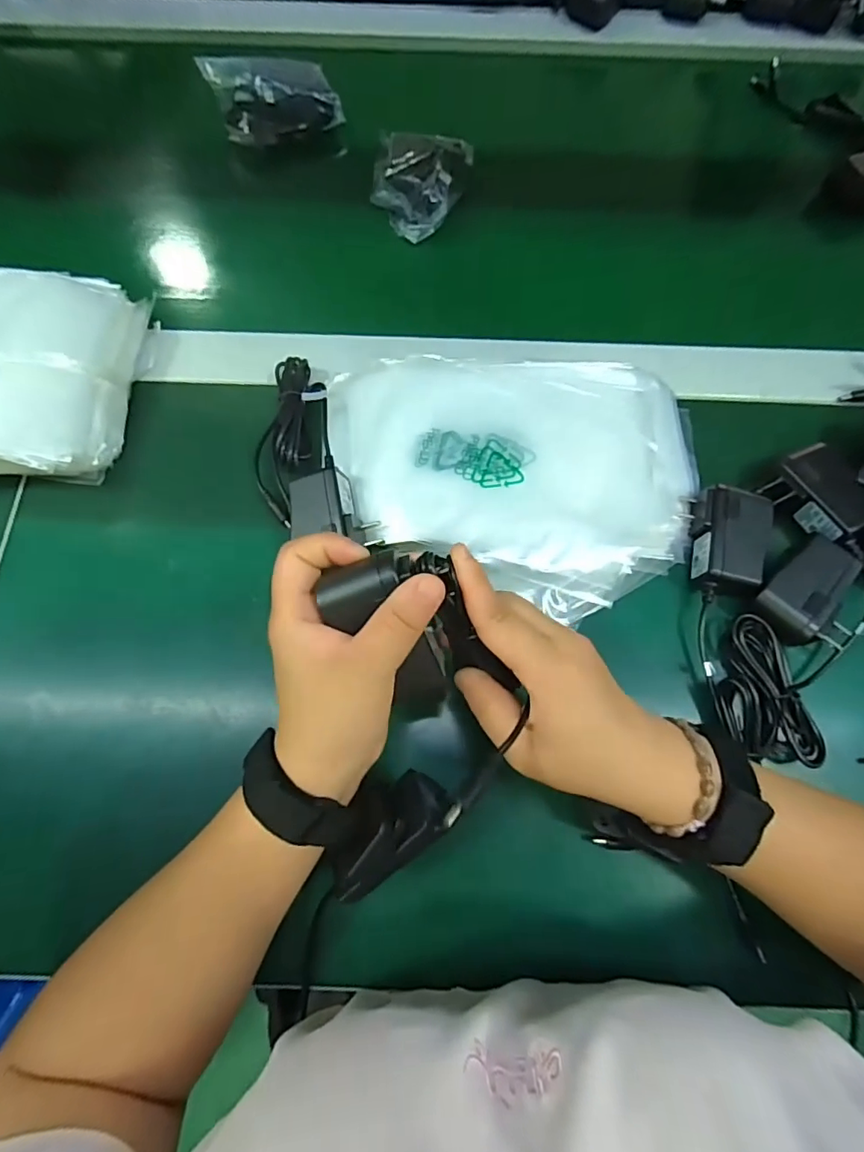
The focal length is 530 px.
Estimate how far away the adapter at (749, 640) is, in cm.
34.8
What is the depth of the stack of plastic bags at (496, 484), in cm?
37.1
